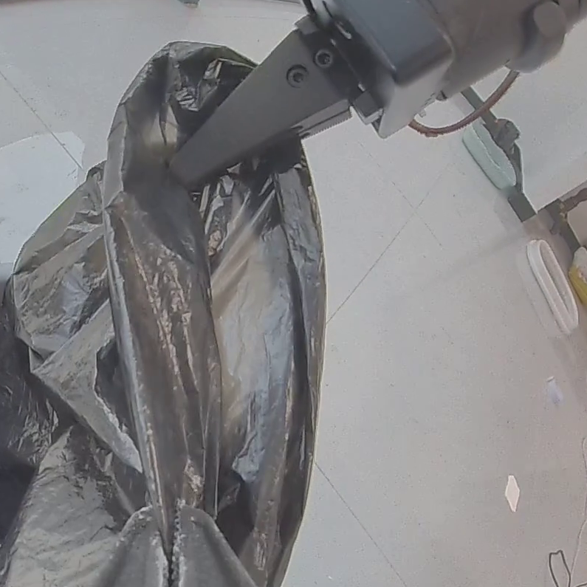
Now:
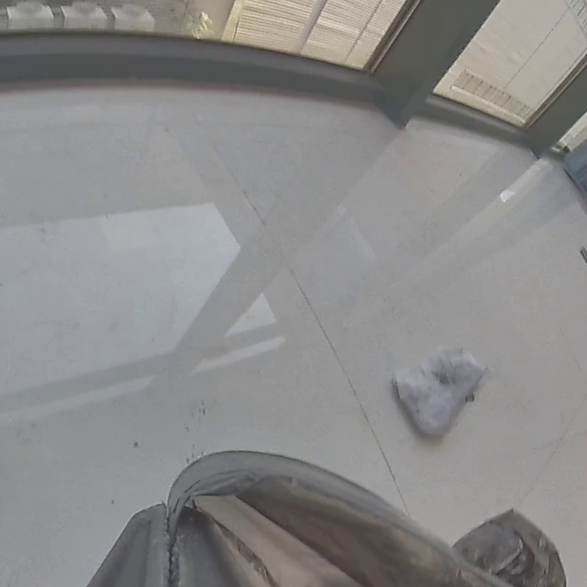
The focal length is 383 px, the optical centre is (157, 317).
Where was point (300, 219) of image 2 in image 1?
[71, 101]
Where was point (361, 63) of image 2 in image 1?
out of view
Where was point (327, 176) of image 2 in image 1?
[101, 60]
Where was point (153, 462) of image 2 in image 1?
out of view
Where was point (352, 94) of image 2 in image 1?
out of view
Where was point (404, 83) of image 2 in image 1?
out of view
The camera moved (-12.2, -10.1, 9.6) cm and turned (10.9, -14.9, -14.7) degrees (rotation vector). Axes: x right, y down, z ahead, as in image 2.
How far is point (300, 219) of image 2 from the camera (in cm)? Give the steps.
Same point in image 1: (71, 101)
Lens distortion: too large to triangulate
Depth ≈ 56.1 cm
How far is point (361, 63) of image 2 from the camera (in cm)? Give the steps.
Same point in image 1: out of view, so can't triangulate
Depth ≈ 83.9 cm
